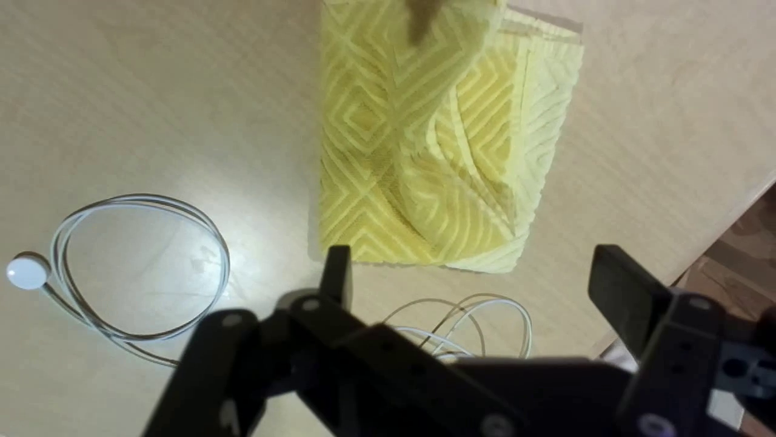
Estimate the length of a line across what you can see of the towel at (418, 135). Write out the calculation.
Real size ≈ 19.0 cm
Edge pixels: (323, 134), (557, 137)
Size in the image = sqrt((557 - 323)^2 + (137 - 134)^2) = 234 px
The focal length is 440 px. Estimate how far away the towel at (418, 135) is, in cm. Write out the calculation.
Distance from the camera = focal length * real size / size in the image = 440 * 19.0 / 234 = 35.7 cm
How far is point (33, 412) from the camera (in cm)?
40.0
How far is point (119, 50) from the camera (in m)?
0.315
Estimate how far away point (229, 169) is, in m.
0.353
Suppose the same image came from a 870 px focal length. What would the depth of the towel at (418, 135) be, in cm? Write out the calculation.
Distance from the camera = focal length * real size / size in the image = 870 * 19.0 / 234 = 70.6 cm
